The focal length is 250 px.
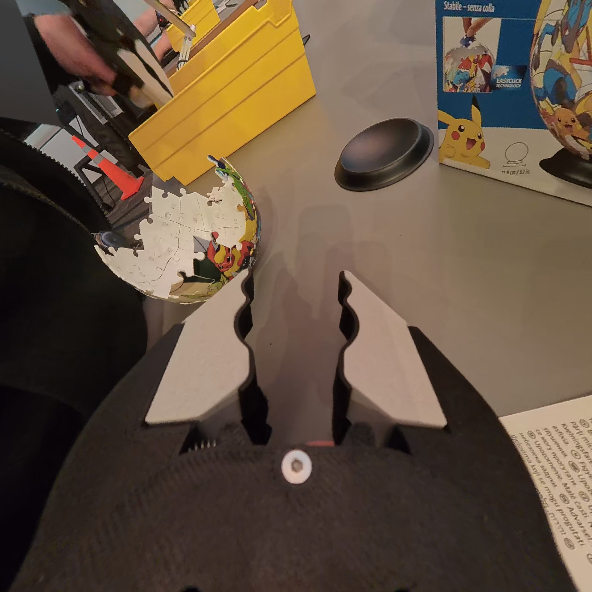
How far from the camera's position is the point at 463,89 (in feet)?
0.492

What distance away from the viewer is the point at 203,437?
65 millimetres

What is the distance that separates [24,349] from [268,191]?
267 mm

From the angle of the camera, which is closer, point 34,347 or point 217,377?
point 217,377

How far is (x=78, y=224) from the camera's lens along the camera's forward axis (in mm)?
249

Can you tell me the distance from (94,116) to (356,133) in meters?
1.838

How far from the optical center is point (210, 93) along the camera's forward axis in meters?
0.348

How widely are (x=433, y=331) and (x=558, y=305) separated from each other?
2.29 inches

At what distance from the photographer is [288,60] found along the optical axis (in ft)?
1.115

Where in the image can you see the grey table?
(416, 256)

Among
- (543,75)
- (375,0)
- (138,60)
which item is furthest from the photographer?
(375,0)

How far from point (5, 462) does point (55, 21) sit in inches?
19.90

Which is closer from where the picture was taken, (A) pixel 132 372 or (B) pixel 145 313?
(A) pixel 132 372

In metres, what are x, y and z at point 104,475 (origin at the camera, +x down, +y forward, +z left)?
(0.037, 0.051, 0.040)

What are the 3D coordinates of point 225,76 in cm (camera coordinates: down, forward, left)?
(-29.8, 33.8, 9.5)

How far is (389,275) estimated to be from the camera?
6.98 inches

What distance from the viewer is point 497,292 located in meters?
0.141

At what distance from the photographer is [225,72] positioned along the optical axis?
0.334m
